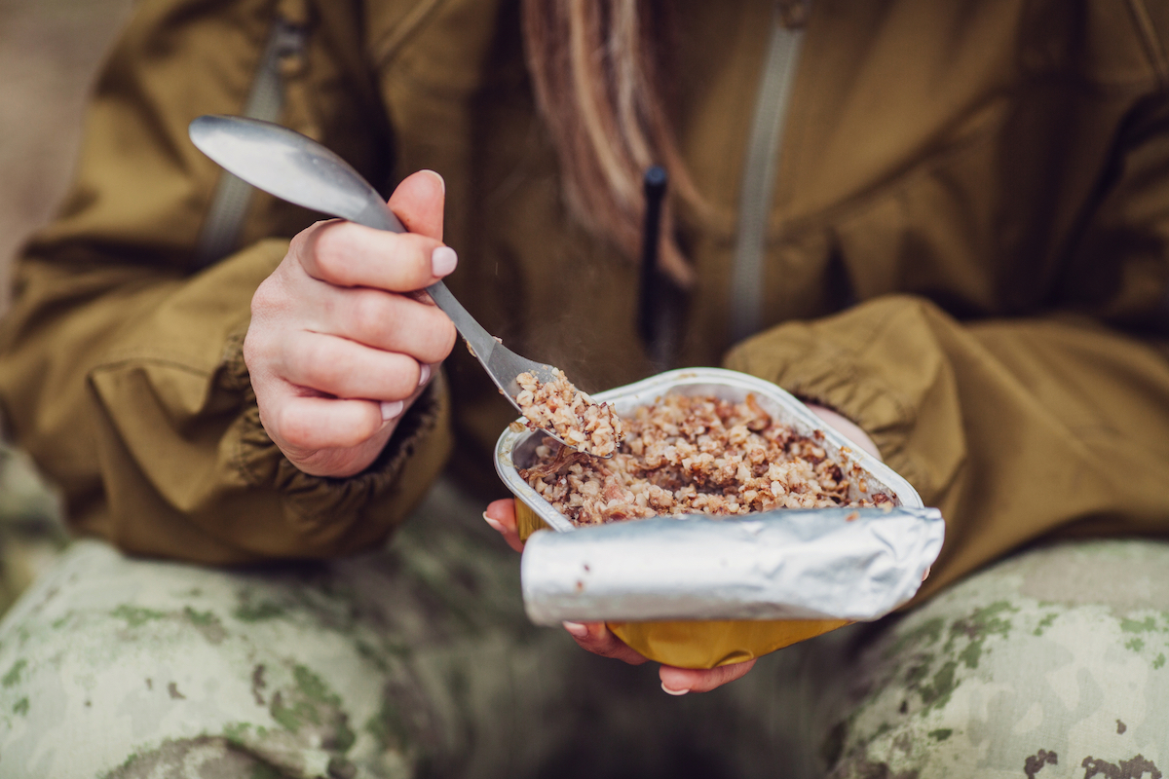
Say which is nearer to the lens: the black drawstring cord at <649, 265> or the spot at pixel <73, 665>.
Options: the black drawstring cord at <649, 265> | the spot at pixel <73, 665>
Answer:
the spot at pixel <73, 665>
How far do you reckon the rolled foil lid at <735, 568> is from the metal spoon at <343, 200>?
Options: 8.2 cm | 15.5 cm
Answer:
15.5 cm
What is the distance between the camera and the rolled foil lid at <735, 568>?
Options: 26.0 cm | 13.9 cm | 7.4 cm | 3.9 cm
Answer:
26.0 cm
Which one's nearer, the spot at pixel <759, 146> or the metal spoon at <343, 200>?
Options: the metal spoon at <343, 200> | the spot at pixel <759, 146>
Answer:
the metal spoon at <343, 200>
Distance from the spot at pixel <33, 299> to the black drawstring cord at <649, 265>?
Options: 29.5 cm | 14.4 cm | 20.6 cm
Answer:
29.5 cm
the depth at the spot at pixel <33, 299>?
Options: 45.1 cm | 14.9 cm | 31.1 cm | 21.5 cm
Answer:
45.1 cm
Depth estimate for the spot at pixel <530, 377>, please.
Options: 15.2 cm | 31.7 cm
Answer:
31.7 cm
